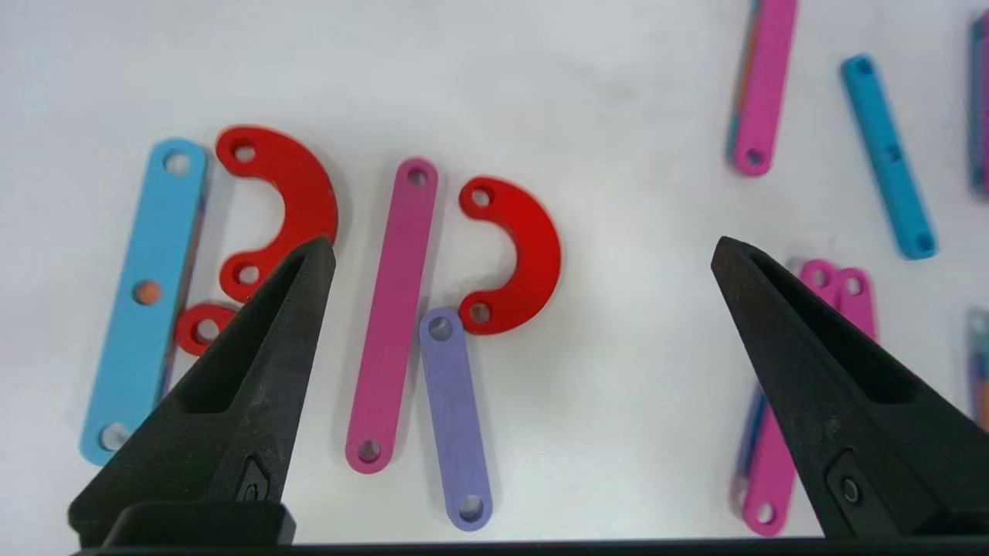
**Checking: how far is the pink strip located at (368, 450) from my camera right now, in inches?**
7.6 in

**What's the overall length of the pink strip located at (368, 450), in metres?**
0.128 m

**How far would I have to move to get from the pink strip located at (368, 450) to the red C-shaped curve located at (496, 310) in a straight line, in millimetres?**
75 mm

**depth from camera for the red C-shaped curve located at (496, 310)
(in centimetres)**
20.9 cm

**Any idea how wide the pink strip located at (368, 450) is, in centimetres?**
1.9 cm

